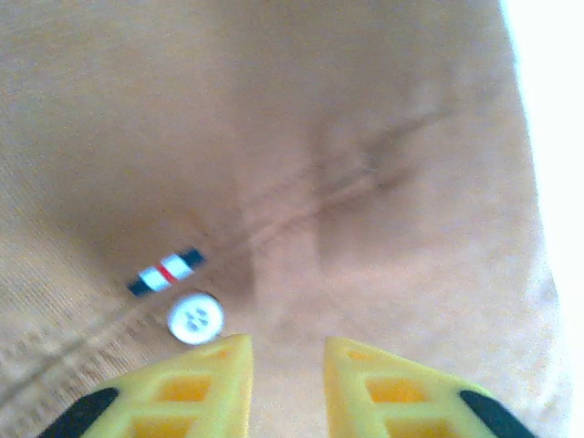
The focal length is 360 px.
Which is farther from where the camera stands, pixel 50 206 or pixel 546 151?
pixel 546 151

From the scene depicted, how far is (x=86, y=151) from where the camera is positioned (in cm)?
9.4

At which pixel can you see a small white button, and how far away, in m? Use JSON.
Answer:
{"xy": [195, 318], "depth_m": 0.115}

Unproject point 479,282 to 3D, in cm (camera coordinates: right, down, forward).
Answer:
(9.4, 2.9, 17.3)

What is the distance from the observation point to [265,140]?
0.113 meters

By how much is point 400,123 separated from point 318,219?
4.6 cm

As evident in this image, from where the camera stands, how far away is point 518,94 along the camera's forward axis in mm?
151

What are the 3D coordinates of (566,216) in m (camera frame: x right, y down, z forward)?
(0.149, -0.003, 0.188)

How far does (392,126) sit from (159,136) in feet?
0.266

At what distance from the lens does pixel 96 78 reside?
90 mm

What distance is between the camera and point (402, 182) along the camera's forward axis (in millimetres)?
140

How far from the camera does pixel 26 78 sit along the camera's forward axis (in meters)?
0.085

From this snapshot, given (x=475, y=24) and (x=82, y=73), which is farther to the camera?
(x=475, y=24)

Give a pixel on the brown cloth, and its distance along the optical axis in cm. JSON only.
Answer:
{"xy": [365, 137], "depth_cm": 12.7}

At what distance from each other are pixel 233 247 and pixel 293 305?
0.033 metres

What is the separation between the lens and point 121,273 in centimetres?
10.3

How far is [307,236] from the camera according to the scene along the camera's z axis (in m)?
0.128

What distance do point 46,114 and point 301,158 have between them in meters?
0.072
